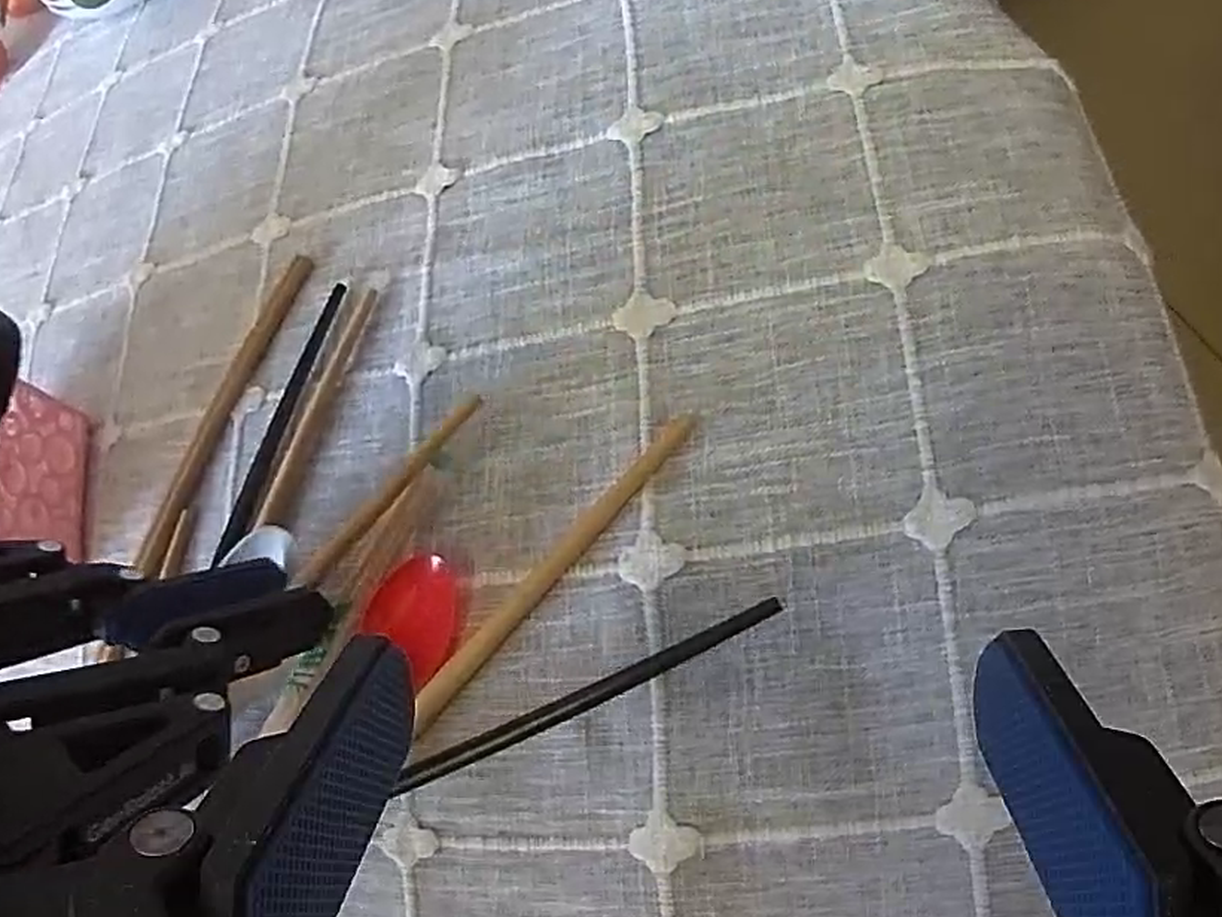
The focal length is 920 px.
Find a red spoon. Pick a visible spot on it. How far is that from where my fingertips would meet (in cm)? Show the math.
Where the fingertips would meet: at (706, 658), depth: about 12.9 cm
Red spoon: at (423, 597), depth: about 22.6 cm
Ahead = object depth - fingertip depth = 22.6 - 12.9 = 9.7 cm
Right of the fingertips: about -7.2 cm
Down from the fingertips: about 1.3 cm
Straight-line distance = sqrt(ahead^2 + right^2 + down^2) = sqrt(9.7^2 + (-7.2)^2 + 1.3^2) = 12.1 cm
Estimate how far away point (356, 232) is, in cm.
29.8
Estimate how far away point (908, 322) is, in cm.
23.1
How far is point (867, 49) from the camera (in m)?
0.269
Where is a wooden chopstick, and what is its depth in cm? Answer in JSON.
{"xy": [672, 436], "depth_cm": 23.6}
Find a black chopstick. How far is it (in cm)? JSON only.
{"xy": [613, 685], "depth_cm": 21.6}
